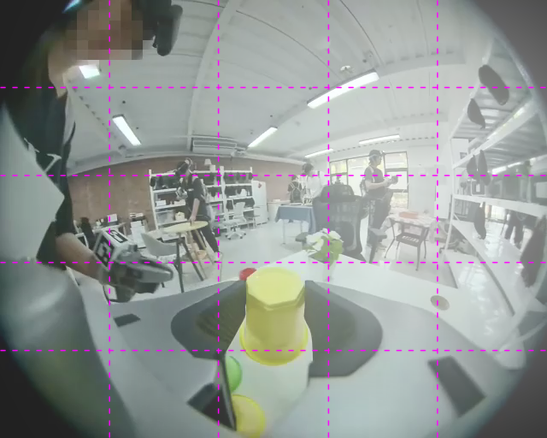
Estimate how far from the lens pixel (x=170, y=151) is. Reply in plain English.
I'd estimate 301 cm.
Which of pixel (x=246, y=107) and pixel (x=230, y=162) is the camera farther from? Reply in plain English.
That's pixel (x=230, y=162).
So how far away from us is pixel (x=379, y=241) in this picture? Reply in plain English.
Close to 215 cm.
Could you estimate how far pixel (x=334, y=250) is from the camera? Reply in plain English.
I'd estimate 31 cm.
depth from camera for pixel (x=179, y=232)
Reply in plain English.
It's about 132 cm away.
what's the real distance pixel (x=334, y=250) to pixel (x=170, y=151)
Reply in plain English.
That's roughly 471 cm.
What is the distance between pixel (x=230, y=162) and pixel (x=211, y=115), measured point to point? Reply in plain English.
I get 189 cm.
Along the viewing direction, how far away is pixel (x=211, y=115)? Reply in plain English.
220 cm.
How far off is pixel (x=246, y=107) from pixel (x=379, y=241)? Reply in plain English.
About 381 cm.
